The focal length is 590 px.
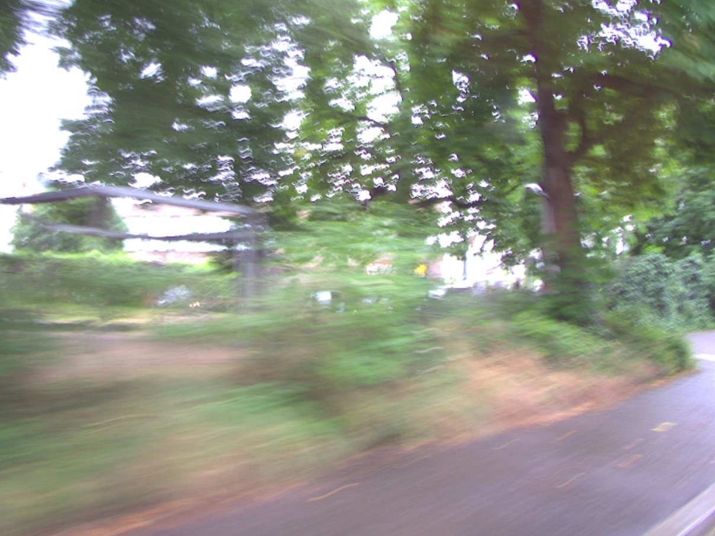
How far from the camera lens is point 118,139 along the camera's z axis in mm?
4452

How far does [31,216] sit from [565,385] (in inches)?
439

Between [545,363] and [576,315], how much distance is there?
290cm

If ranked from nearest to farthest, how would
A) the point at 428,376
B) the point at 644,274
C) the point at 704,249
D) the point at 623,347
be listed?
the point at 428,376 < the point at 623,347 < the point at 644,274 < the point at 704,249

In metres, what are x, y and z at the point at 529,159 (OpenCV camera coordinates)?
(5.65, -3.48, 21.03)

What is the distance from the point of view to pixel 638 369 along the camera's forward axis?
9973mm

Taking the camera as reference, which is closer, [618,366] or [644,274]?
[618,366]

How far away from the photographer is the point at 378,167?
27412 millimetres

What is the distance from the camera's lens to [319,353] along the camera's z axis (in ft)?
19.7

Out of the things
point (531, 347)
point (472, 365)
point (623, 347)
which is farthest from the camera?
point (623, 347)

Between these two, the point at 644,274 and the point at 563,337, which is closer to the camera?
the point at 563,337

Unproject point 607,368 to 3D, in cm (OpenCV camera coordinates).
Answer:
(356, 141, 917)

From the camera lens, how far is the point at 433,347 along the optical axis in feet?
23.2

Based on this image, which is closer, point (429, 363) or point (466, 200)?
point (429, 363)

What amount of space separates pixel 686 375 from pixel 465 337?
5.43m

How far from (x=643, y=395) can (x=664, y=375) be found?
7.08ft

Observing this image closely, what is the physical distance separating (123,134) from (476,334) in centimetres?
510

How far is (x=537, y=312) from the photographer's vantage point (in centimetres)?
1082

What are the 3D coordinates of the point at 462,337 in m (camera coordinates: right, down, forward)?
(1.30, 0.85, 7.76)

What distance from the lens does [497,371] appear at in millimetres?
7994

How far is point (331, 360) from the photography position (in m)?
5.42

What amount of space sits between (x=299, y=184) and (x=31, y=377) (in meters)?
23.2

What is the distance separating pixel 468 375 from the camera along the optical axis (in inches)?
277
